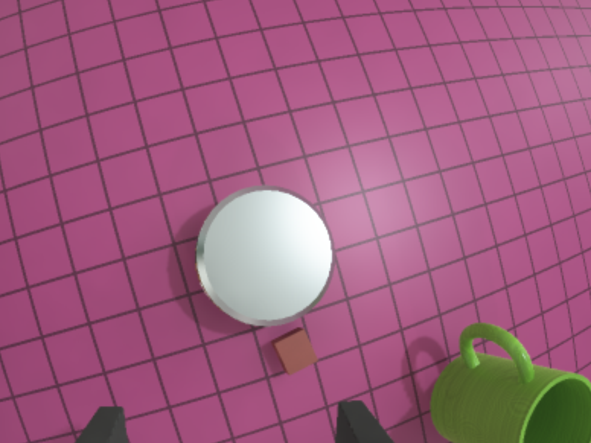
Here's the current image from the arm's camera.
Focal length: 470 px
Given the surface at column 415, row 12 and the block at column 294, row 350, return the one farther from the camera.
surface at column 415, row 12

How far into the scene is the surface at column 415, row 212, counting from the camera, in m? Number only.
0.344

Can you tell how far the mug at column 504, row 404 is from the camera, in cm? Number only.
25.3

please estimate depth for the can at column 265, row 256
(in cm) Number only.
27.7

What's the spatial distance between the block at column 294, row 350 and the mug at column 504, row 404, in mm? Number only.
138

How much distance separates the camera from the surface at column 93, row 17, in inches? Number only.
12.0

